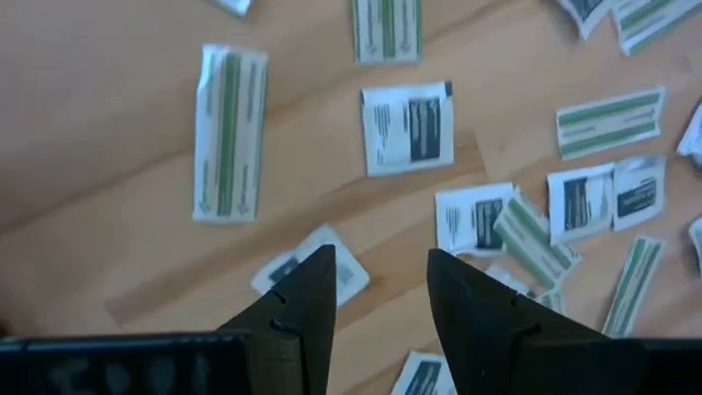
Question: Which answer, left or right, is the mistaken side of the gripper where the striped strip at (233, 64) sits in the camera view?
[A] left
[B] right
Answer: [B]

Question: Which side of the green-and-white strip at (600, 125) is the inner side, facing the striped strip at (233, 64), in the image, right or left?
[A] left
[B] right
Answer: [A]

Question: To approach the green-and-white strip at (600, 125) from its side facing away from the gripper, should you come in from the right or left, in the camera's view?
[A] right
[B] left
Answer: [A]

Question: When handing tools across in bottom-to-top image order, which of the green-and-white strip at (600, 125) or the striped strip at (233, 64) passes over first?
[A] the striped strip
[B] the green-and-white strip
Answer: [B]

